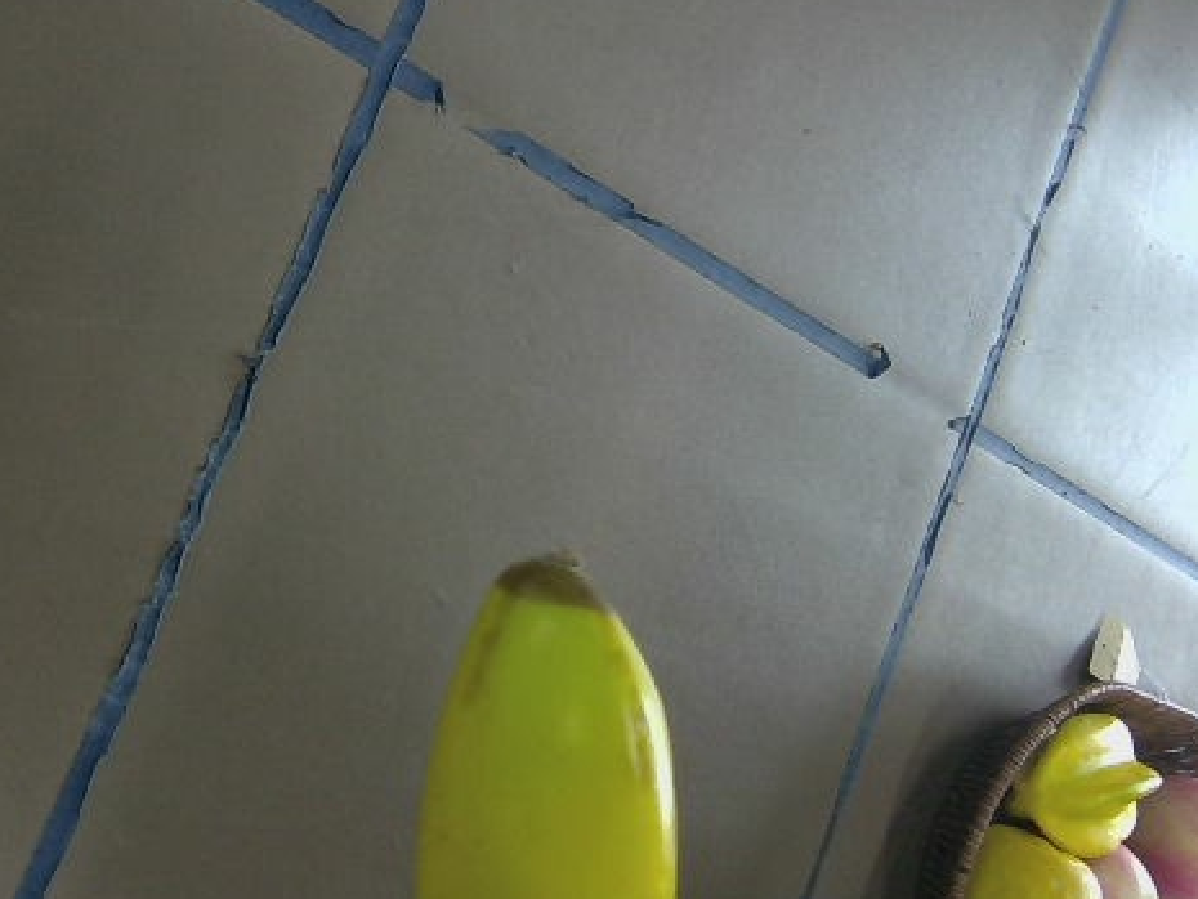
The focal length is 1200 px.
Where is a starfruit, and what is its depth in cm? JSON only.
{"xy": [1083, 784], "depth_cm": 62.5}
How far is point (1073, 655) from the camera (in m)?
0.72
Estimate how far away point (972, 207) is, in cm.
60.0
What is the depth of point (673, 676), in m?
0.52
